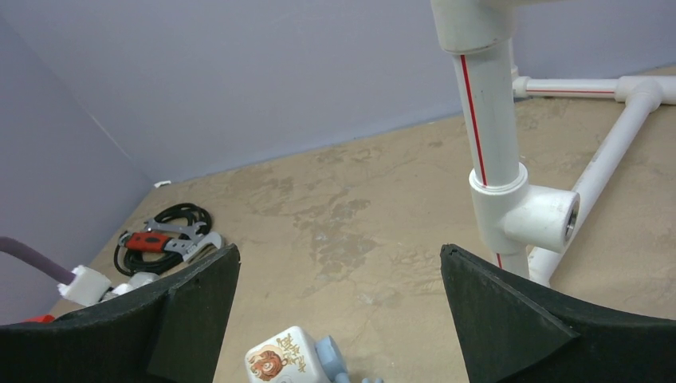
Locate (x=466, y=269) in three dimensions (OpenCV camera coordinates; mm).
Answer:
(45, 27, 127)

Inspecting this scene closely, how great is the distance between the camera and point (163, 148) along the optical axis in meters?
0.811

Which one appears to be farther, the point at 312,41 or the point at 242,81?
the point at 242,81

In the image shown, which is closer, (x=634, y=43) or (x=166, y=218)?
(x=634, y=43)

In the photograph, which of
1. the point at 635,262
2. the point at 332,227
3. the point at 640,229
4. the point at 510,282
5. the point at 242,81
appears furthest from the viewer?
the point at 242,81

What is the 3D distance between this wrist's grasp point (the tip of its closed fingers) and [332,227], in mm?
354

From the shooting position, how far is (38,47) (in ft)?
2.248

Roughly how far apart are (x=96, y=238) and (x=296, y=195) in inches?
18.99

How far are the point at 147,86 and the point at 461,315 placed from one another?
2.544ft

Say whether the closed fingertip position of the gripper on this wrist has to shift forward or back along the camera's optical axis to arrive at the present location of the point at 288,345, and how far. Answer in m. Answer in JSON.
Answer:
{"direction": "forward", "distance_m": 0.141}

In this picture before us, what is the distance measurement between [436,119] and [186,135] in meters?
0.543

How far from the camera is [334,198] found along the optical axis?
1.813 ft

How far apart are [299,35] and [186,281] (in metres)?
0.569

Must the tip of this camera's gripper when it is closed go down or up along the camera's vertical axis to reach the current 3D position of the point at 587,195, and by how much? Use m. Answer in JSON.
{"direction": "up", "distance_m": 0.028}

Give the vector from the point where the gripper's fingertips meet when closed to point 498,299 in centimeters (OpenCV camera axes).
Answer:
(4.7, 0.4, -4.7)

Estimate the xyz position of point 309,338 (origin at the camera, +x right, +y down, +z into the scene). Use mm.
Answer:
(-30, 124, 301)

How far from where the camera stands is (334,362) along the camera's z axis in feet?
0.950

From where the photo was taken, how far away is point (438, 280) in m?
0.375

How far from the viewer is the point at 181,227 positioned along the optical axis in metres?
0.623

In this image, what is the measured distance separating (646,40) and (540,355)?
0.638 metres

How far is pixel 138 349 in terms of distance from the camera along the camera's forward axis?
0.080 m

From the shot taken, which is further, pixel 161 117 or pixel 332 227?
pixel 161 117

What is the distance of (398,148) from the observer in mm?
588

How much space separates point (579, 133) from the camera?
0.455m

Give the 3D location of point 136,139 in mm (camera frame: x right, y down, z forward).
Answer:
(-488, -134, 807)

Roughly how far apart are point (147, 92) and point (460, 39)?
742 millimetres

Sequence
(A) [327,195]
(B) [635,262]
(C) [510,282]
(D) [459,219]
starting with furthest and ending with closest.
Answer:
(A) [327,195]
(D) [459,219]
(B) [635,262]
(C) [510,282]
